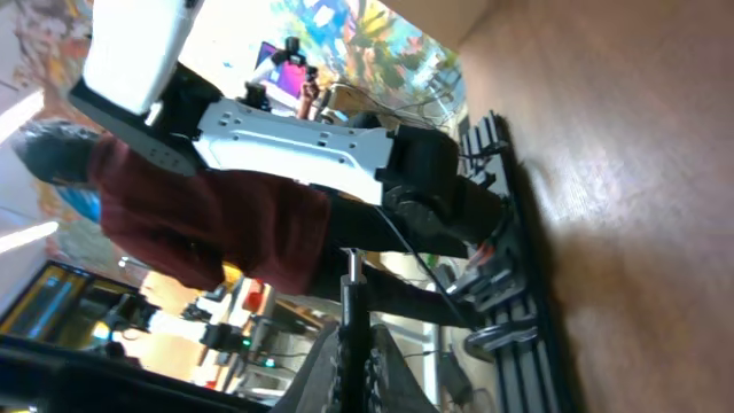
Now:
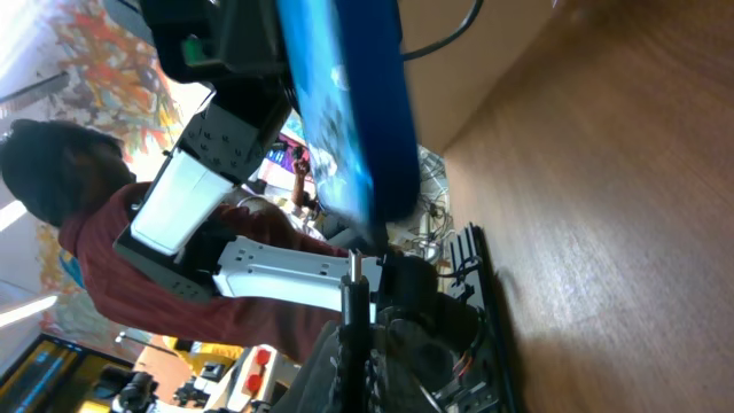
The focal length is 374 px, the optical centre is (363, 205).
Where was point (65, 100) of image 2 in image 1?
[36, 8]
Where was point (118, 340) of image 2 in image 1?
[122, 264]
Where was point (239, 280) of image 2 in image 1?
[224, 149]
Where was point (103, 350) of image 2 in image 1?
[110, 276]
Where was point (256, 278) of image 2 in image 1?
[244, 146]
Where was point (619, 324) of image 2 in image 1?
[690, 191]
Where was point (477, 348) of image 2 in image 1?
[499, 236]
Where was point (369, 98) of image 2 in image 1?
moved
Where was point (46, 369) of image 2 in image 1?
[57, 293]
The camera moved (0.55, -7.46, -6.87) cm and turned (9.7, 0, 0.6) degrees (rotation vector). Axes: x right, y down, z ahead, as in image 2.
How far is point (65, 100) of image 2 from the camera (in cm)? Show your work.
Match in image 1: (36, 8)
Lens distortion: small
With the camera's turn undone = (36, 8) rotated by (-9.7, 0, -0.6) degrees = (57, 86)
Shift in y = 86 - 100 = -14 px
Pixels from centre = 86 - 205 = -119 px
Depth = (focal length × move down - pixels from centre × move ahead) / shift = (374 × (-7.46) - (-119) × (-6.87)) / (-14) = (-2790.04 - 817.53) / (-14) = -3607.57 / (-14) = 257.7 cm
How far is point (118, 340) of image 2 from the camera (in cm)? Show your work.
Match in image 1: (122, 264)
Lens distortion: small
With the camera's turn undone = (122, 264) rotated by (-9.7, 0, -0.6) degrees = (113, 334)
Shift in y = 334 - 340 = -6 px, too small to triangulate
Depth by eye ≈ 365.9 cm
